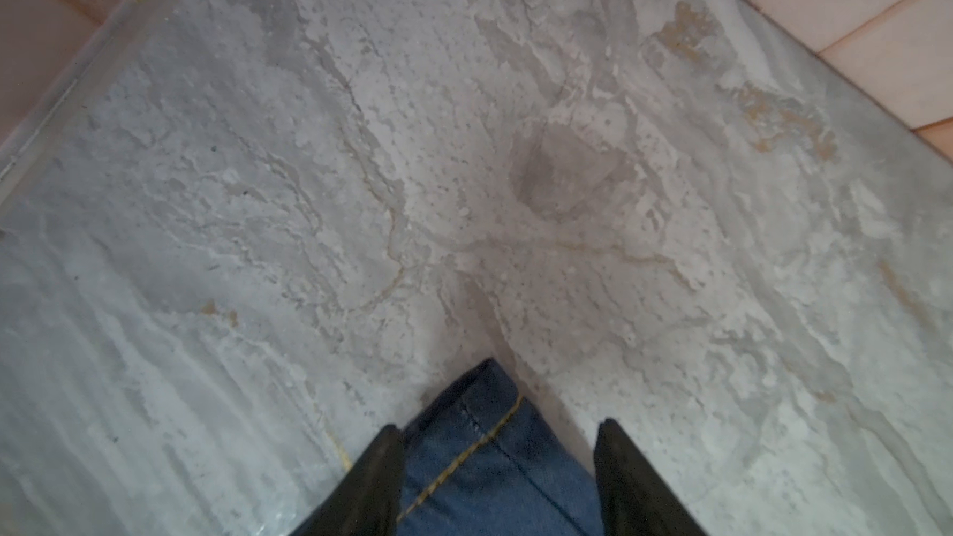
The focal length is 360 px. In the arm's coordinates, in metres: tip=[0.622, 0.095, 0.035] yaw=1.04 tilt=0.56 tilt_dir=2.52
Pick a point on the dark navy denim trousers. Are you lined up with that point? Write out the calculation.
Dark navy denim trousers: pixel (496, 487)
Going straight down, the gripper lands at: (491, 416)
Error right in the image ≈ 0.002 m
Error up in the image ≈ -0.020 m
Image right, in the arm's axes = (cos(yaw), sin(yaw)) = (cos(1.04), sin(1.04)) = (0.506, 0.862)
Image up, in the arm's axes = (-sin(yaw), cos(yaw)) = (-0.862, 0.506)
Move = error right * image right + error up * image up = 0.002 * (0.506, 0.862) + (-0.020) * (-0.862, 0.506) = (0.018, -0.008) m
Target = tip + move = (0.622, 0.095) + (0.018, -0.008) = (0.640, 0.087) m
Length of the move = sqrt(0.018^2 + (-0.008)^2) = 0.01970 m
Lined up (within 0.02 m)? 0.01970 < 0.02, so yes
